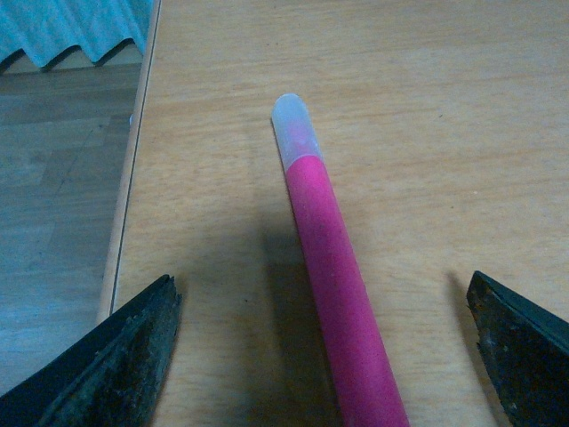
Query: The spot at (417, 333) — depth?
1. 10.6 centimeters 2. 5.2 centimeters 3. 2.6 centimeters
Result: 1. 10.6 centimeters
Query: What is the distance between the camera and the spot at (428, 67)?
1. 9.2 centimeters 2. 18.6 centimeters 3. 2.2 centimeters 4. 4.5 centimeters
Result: 2. 18.6 centimeters
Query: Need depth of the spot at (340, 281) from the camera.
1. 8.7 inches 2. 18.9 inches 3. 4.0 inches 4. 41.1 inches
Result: 3. 4.0 inches
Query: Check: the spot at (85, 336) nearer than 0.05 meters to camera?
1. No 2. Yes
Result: 1. No
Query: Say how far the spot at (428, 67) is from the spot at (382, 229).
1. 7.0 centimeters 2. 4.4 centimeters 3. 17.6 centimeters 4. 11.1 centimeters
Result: 4. 11.1 centimeters
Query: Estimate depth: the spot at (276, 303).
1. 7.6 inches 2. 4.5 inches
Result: 2. 4.5 inches
